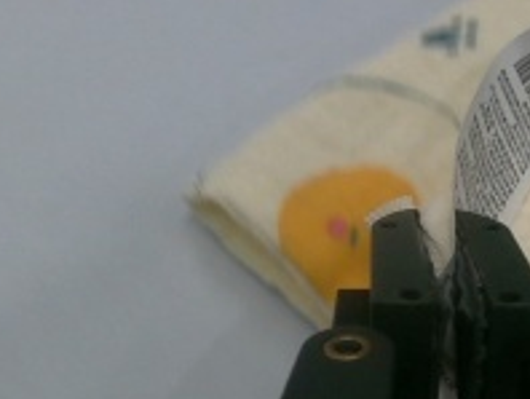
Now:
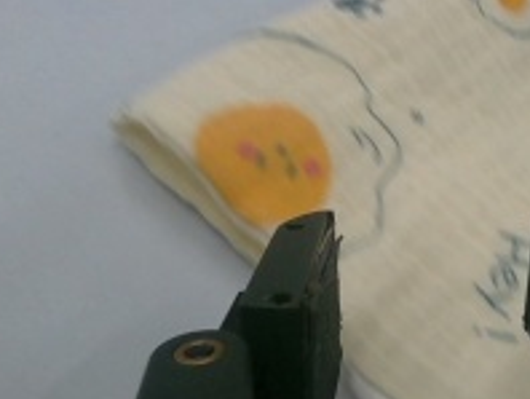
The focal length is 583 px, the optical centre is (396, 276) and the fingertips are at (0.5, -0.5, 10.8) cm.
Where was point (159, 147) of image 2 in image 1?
[238, 228]
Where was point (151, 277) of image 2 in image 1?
[232, 369]
